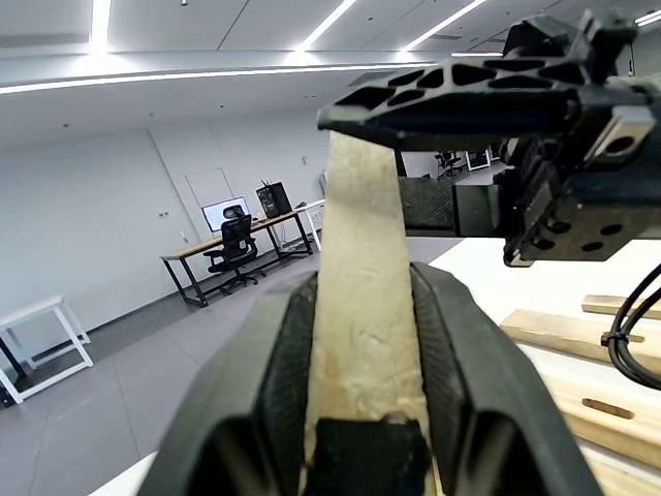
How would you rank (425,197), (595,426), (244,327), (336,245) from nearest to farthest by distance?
(244,327)
(336,245)
(425,197)
(595,426)

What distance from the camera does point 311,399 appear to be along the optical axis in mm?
69

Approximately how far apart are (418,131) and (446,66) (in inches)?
0.92

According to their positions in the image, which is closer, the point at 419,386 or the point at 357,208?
the point at 419,386

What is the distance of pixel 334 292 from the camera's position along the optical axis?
0.084m

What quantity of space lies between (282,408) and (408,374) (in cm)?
2.9

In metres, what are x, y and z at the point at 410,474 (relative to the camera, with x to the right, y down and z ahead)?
(0.013, 0.041, 0.061)

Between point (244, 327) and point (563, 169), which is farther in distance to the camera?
point (563, 169)

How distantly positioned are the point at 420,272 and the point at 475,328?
23 mm

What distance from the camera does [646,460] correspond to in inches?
8.20

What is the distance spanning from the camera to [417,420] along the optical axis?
0.066 meters

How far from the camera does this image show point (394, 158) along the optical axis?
113mm

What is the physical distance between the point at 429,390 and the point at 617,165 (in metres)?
0.113

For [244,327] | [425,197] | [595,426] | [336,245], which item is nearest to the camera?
[244,327]

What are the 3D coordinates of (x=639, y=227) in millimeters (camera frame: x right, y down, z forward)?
(120, -15, 125)

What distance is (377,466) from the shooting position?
6.2 centimetres

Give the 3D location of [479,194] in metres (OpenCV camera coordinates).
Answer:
(0.070, -0.036, 0.159)

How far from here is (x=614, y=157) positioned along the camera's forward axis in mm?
110

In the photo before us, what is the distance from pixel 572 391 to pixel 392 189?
0.285 m

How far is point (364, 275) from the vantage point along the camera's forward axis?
8.7 centimetres

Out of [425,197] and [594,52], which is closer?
[594,52]

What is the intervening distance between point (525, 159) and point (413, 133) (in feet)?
0.257

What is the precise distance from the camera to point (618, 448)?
221mm
